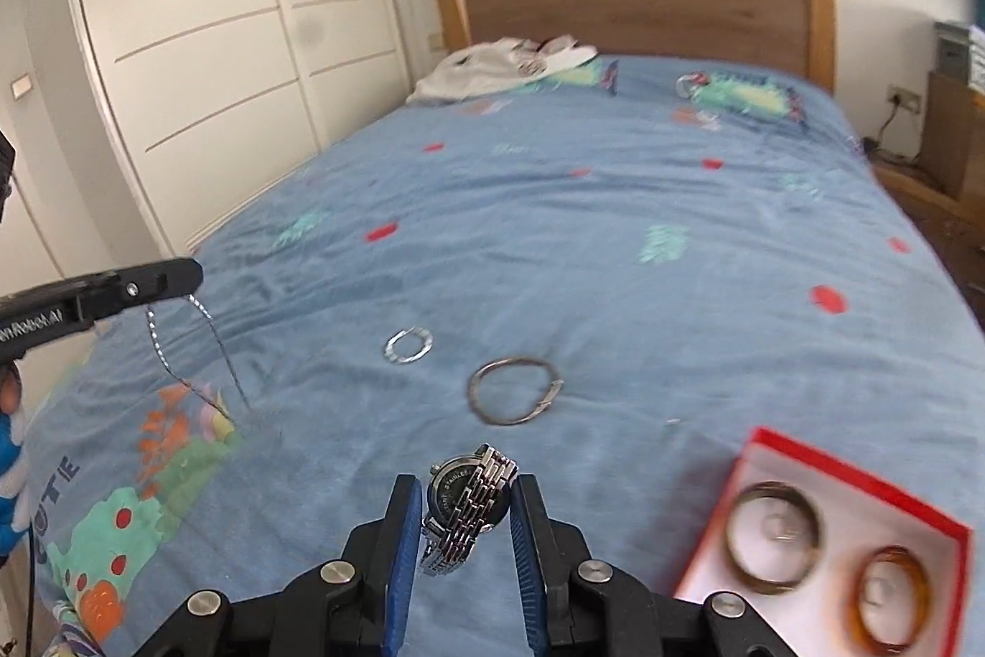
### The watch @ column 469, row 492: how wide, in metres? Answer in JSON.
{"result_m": 0.020}

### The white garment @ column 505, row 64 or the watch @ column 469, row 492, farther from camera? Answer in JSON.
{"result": "white garment"}

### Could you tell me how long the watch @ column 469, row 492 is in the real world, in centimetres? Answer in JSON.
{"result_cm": 3.2}

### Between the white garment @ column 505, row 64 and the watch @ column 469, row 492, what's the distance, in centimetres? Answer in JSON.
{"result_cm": 144.1}

